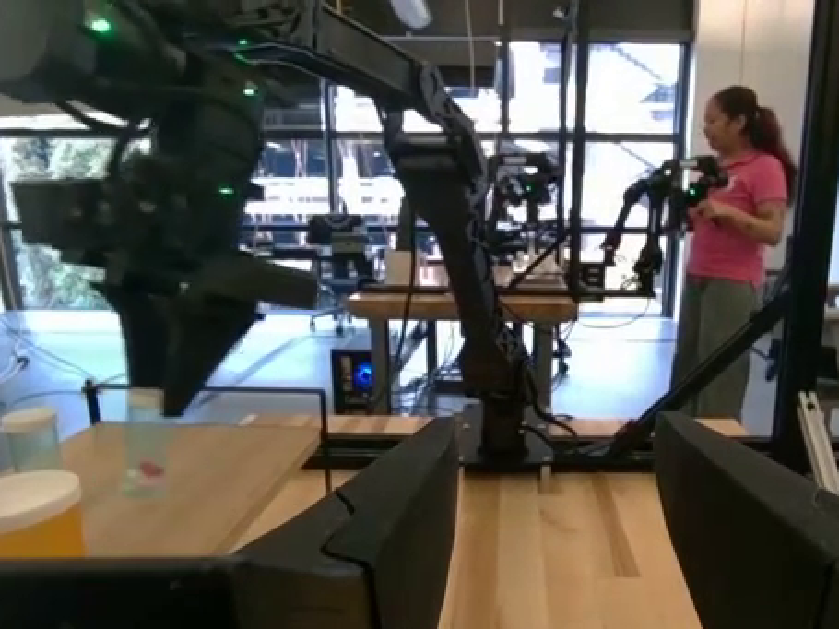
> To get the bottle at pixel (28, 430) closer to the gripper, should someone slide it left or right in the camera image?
right
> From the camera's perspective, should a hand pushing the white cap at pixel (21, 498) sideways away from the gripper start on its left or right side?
right
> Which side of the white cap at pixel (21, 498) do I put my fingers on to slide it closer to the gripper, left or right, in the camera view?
left
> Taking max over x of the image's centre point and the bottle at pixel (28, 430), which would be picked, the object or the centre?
the centre
